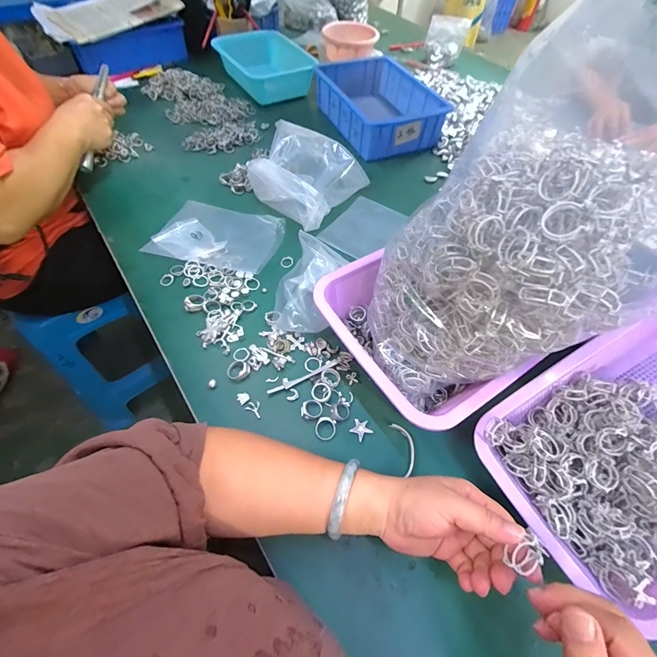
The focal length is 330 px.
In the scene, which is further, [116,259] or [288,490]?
[116,259]

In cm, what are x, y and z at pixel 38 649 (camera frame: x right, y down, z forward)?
(-11.6, 12.9, 13.2)

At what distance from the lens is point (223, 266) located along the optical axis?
51.0 cm

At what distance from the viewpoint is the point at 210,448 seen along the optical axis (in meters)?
0.293

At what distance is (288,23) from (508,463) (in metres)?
1.453

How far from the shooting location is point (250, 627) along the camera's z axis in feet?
0.648

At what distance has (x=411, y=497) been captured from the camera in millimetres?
267

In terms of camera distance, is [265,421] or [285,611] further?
[265,421]

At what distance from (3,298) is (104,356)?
0.309 metres

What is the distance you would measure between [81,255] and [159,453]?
23.48 inches

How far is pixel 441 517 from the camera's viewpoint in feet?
0.826

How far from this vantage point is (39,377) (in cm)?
110.1

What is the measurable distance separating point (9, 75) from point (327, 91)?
582 millimetres

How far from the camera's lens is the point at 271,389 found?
1.327ft

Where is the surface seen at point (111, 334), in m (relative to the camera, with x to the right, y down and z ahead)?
(-0.570, 0.015, 0.869)

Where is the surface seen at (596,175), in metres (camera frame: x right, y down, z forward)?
(0.485, -0.277, 0.597)

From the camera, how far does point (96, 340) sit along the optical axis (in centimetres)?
85.0

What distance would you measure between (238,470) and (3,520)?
0.514 feet

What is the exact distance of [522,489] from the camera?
321mm

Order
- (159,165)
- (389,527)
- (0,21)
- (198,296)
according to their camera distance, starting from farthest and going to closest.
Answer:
1. (0,21)
2. (159,165)
3. (198,296)
4. (389,527)

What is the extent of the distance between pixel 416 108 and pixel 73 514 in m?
0.897

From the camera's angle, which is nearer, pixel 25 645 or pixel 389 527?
pixel 25 645

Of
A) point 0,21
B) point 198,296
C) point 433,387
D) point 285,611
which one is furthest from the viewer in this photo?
point 0,21
